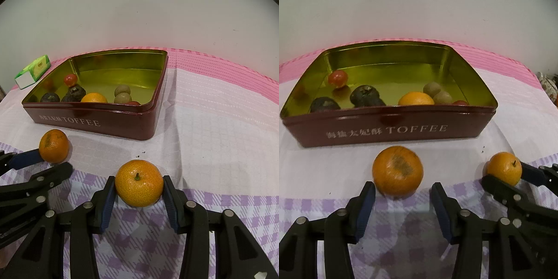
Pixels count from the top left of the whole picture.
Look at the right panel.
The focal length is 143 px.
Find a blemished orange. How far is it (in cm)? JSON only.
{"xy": [398, 173], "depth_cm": 10.4}
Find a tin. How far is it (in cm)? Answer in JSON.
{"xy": [387, 130], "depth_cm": 13.5}
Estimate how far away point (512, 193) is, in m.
0.090
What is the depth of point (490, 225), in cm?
6.4
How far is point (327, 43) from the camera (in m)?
0.289
